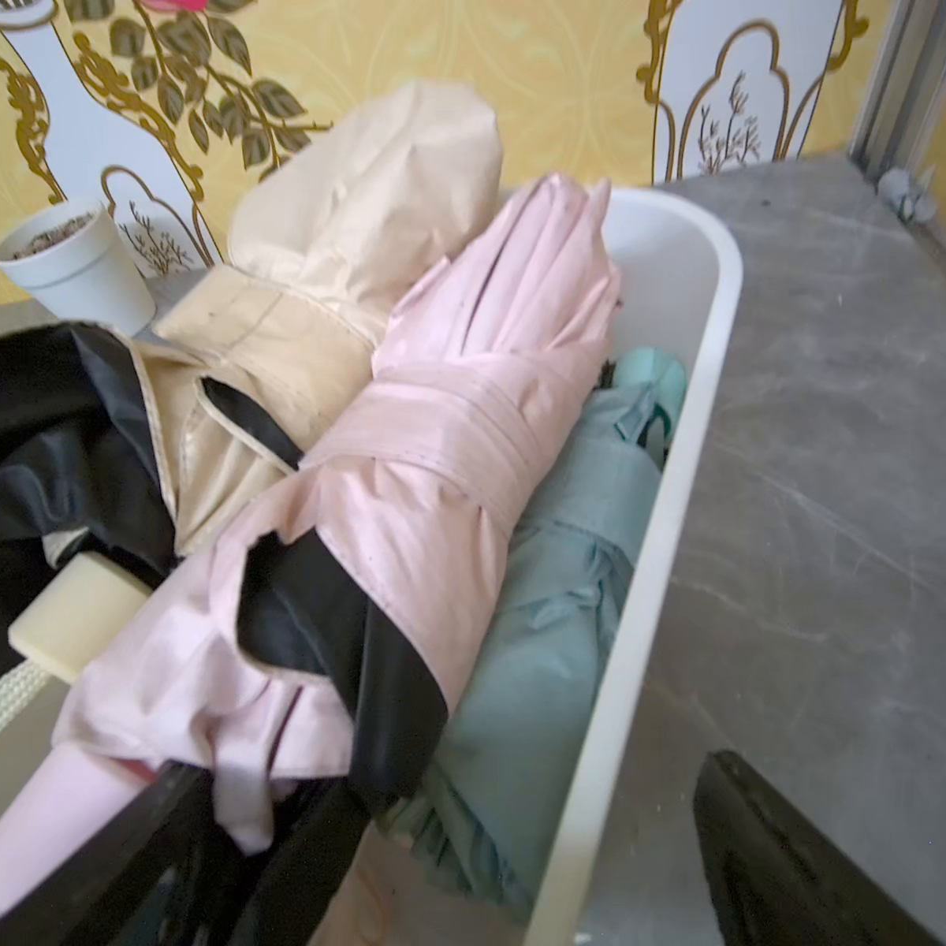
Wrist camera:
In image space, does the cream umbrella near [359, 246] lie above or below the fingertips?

In the photo, the cream umbrella near [359, 246] is above the fingertips.

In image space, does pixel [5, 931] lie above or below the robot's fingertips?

In the image, pixel [5, 931] is below the robot's fingertips.

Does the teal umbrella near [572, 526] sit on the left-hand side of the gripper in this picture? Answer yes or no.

no

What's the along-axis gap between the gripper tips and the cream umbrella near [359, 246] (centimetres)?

Roughly 9.8 cm ahead of the tips.

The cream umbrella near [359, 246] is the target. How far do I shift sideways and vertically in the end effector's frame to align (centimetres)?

It's 2.6 cm left and 7.5 cm up in the gripper's frame.

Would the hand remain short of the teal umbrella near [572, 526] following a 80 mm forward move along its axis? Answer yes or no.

no

